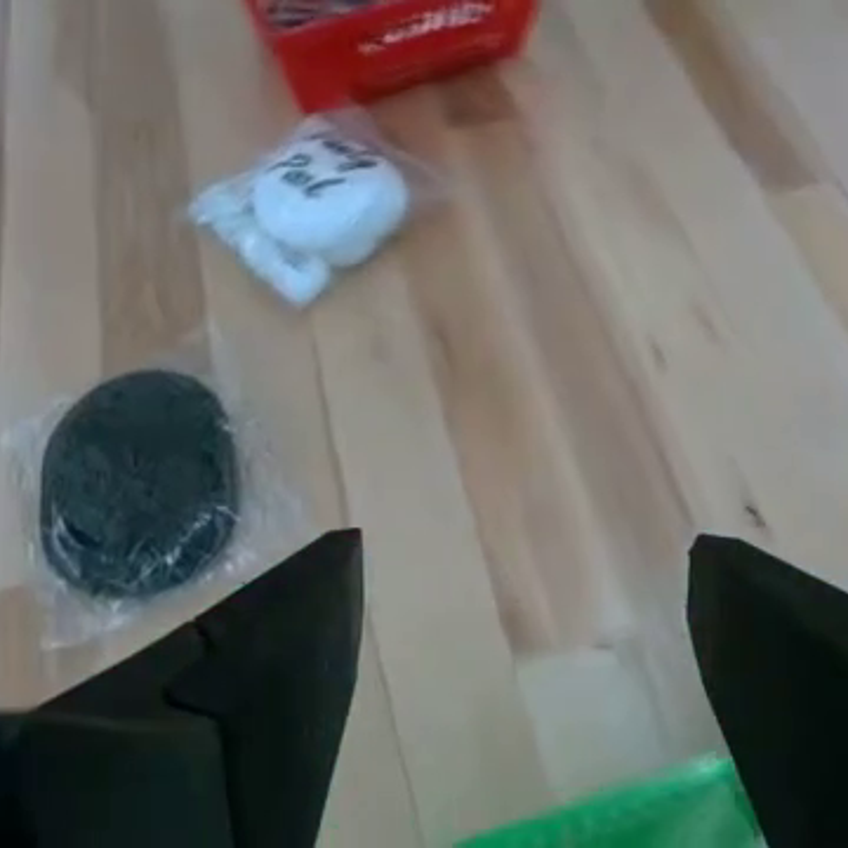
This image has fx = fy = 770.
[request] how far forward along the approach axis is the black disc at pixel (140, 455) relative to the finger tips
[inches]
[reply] 7 inches
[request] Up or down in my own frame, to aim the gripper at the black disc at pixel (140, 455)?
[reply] down
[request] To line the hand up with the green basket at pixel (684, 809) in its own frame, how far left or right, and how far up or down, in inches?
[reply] 2 inches right and 4 inches down
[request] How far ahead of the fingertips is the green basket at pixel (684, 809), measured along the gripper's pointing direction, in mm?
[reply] 58 millimeters
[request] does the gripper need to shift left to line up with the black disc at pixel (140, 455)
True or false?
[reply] true
